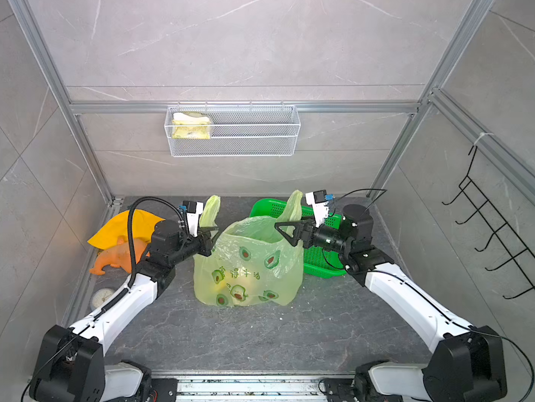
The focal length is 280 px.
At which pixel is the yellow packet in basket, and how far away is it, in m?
(193, 128), 0.884 m
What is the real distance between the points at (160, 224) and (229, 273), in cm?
26.9
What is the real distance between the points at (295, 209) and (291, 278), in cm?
18.5
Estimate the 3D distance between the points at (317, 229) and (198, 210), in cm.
30.9
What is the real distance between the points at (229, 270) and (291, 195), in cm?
27.7
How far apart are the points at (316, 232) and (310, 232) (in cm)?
2.2
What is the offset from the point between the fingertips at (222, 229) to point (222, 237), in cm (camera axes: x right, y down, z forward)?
0.1, 2.4, -0.8
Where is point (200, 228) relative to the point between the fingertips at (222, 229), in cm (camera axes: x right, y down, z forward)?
-5.7, -0.5, -5.5
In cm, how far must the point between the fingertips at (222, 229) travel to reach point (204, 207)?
10.4
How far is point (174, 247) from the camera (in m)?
0.647
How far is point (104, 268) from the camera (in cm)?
99.9
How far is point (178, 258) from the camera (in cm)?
68.1
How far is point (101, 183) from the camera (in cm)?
116.6
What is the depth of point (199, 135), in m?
0.877
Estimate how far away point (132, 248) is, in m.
0.610
